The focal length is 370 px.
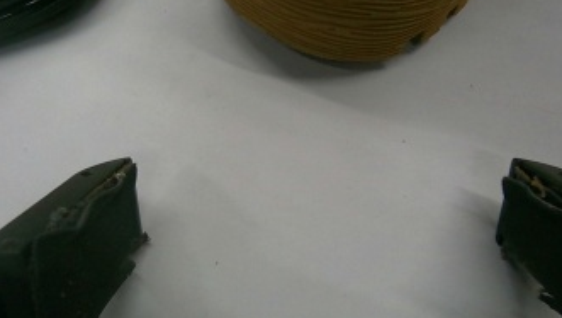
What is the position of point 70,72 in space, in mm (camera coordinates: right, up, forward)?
(-70, 29, 123)

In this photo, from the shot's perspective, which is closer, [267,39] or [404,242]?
[404,242]

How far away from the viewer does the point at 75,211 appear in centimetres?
6.2

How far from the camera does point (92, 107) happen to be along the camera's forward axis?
11.6 centimetres

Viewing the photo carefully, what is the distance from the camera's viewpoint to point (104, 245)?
0.067 m

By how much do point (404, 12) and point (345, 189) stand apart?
0.050 m

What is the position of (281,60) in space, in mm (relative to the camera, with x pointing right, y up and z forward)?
(0, 33, 123)

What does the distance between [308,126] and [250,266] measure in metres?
0.044

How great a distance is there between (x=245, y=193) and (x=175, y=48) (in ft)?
0.192

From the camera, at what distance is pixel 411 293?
0.302 feet

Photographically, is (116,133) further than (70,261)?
Yes

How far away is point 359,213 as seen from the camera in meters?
0.101

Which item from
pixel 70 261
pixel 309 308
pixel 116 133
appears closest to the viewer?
pixel 70 261

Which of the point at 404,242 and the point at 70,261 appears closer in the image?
the point at 70,261

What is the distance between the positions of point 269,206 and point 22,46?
0.104 meters

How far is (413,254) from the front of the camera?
0.315ft

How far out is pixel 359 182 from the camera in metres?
0.105

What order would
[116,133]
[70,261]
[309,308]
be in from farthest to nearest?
1. [116,133]
2. [309,308]
3. [70,261]

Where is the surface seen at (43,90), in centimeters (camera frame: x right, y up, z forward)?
(-7.7, 2.2, 12.0)

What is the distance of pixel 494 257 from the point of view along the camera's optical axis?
0.095m

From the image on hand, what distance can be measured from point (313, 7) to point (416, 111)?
0.150ft

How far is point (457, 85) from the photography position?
0.388ft

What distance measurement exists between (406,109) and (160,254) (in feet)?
0.273
